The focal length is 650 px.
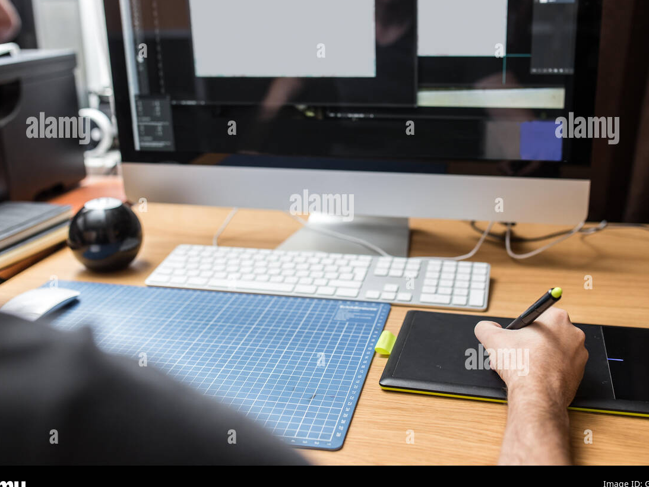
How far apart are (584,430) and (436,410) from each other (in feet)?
0.46

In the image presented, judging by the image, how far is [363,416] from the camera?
0.66 meters

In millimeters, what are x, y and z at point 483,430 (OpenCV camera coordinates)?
(154, 181, 635)

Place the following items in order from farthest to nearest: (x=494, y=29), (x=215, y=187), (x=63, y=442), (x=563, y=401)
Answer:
1. (x=215, y=187)
2. (x=494, y=29)
3. (x=563, y=401)
4. (x=63, y=442)

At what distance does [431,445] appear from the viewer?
0.62 m

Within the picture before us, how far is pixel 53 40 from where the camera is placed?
1.71 m

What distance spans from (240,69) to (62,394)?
2.36 ft

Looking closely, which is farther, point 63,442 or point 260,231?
point 260,231

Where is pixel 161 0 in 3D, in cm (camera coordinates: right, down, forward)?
(-25, -38, 101)

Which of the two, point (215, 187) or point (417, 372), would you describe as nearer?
point (417, 372)

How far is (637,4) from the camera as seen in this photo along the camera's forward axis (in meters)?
1.18

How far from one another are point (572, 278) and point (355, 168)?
1.18 ft

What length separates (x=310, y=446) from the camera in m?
0.61

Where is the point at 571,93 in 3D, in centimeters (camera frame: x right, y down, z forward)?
(34, -21, 91)

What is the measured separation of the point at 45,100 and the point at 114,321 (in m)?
0.69

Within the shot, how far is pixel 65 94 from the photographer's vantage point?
139 centimetres

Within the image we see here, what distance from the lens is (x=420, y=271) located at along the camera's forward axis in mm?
963

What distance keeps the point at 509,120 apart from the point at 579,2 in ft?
0.58

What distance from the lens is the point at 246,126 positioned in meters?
1.04

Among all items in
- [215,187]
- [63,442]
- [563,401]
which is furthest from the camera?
[215,187]

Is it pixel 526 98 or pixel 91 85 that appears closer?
pixel 526 98

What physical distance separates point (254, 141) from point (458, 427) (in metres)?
0.58

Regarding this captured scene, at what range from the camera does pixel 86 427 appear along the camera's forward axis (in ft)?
1.27
